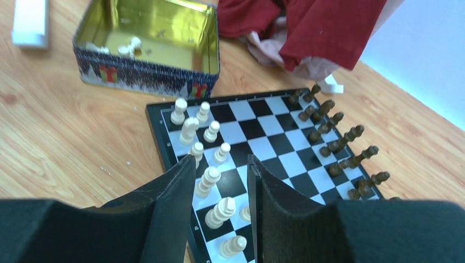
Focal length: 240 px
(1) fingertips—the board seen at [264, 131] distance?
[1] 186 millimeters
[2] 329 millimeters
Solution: 1
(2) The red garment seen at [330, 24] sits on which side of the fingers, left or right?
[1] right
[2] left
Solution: 1
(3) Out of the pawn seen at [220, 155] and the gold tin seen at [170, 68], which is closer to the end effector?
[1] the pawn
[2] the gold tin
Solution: 1
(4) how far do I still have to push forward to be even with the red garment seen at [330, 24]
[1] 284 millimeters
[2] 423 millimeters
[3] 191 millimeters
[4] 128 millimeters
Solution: 3
